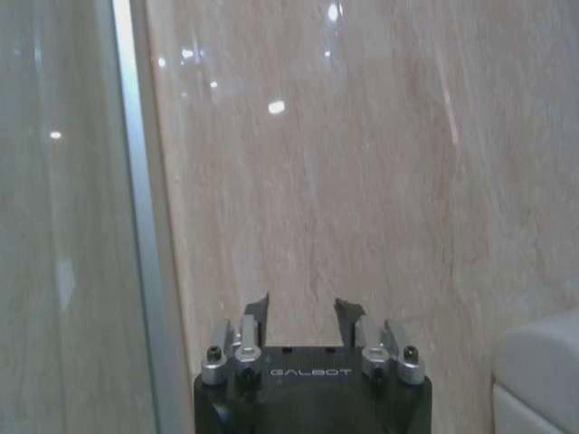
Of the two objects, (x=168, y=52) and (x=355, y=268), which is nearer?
(x=355, y=268)

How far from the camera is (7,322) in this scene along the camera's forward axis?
394mm

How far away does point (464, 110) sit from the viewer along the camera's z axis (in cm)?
39.4

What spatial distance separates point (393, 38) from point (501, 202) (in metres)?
0.221

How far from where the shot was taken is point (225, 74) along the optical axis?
41.7 centimetres

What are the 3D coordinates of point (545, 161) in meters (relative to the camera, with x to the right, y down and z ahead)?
(0.329, -0.055, 0.373)

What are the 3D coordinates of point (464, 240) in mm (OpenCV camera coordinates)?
(217, 20, 364)

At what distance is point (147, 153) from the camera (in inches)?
14.69

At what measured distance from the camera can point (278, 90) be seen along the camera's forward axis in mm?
410

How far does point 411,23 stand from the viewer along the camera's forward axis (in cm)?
41.8

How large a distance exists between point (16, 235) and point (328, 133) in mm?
448

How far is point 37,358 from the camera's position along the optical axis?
0.402 m

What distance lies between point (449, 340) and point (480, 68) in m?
0.282

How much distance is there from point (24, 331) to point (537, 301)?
2.181 ft

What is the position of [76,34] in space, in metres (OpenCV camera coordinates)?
(-0.311, -0.200, 0.421)

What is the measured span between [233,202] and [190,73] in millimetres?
160

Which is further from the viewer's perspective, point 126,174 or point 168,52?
point 168,52

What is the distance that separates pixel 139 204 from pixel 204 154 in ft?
0.312

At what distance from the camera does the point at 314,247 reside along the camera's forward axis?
0.369 m

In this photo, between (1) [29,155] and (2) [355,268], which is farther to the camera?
(1) [29,155]

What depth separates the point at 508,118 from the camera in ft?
1.269
